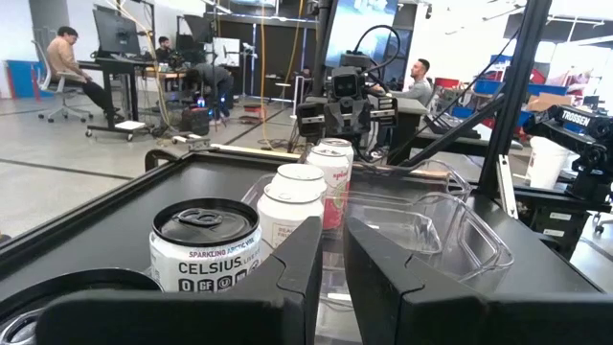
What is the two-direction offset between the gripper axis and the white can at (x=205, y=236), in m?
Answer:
0.061 m left; 0.025 m down
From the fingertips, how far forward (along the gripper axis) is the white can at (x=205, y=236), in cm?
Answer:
3.7 cm
